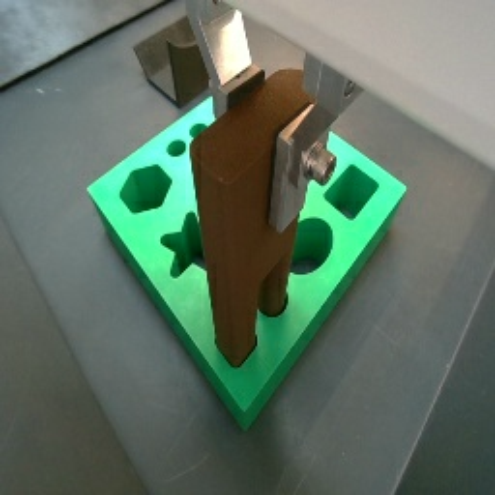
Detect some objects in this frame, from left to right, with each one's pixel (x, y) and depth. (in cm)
1. green shape sorter board: [147, 205]; 34.6 cm
2. metal angle bracket: [171, 60]; 40.9 cm

